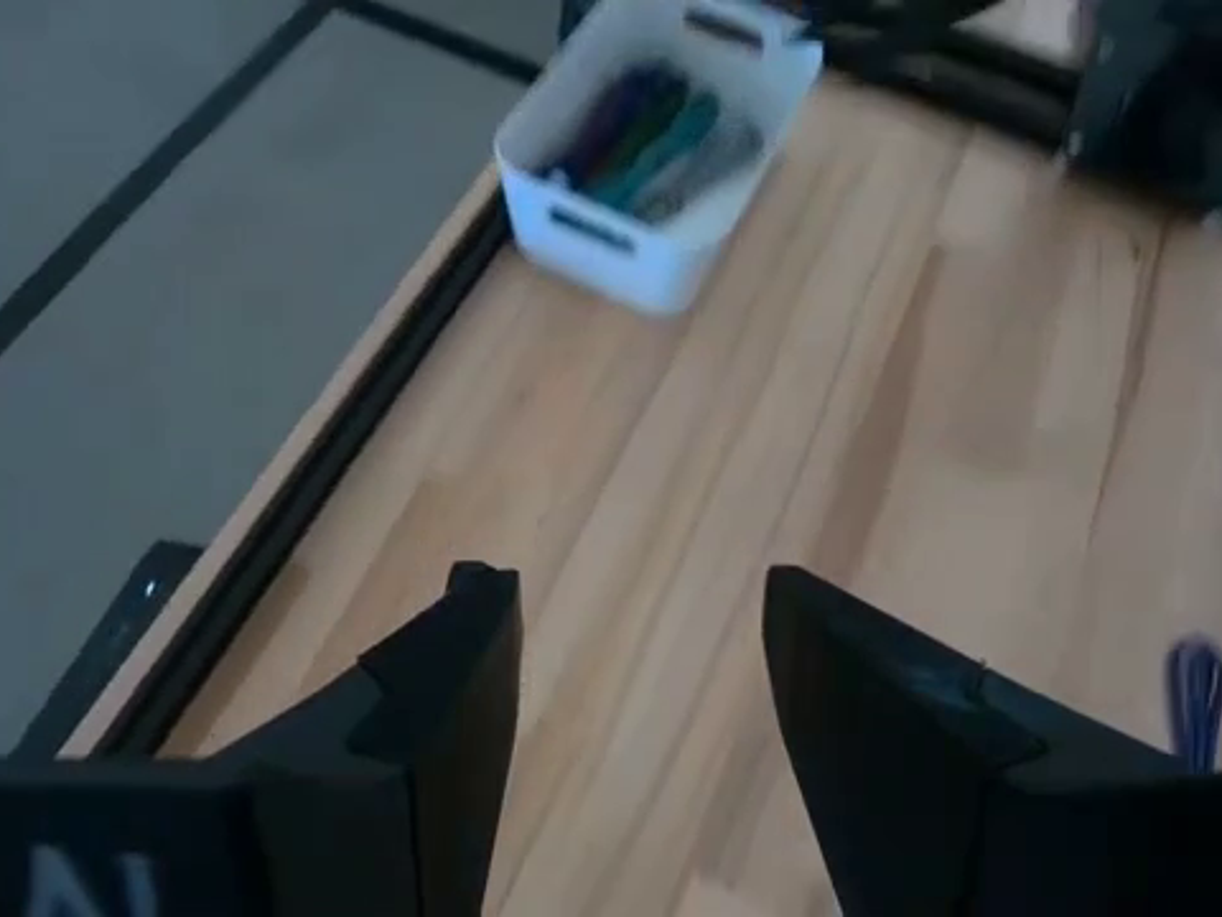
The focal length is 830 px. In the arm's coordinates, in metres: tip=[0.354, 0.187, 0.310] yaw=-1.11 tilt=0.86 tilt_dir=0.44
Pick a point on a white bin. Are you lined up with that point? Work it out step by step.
White bin: pixel (637, 263)
Going straight down, the gripper lands at: (600, 836)
Error right in the image ≈ 0.023 m
Error up in the image ≈ 0.288 m
Image right, in the arm's axes = (cos(yaw), sin(yaw)) = (cos(-1.11), sin(-1.11)) = (0.445, -0.896)
Image up, in the arm's axes = (-sin(yaw), cos(yaw)) = (0.896, 0.445)
Move = error right * image right + error up * image up = 0.023 * (0.445, -0.896) + 0.288 * (0.896, 0.445) = (0.268, 0.108) m
New position = tip + move = (0.354, 0.187) + (0.268, 0.108) = (0.622, 0.295) m
Distance to move = sqrt(0.268^2 + 0.108^2) = 0.289 m
Lined up (within 0.02 m)? 0.289 >= 0.02, so no
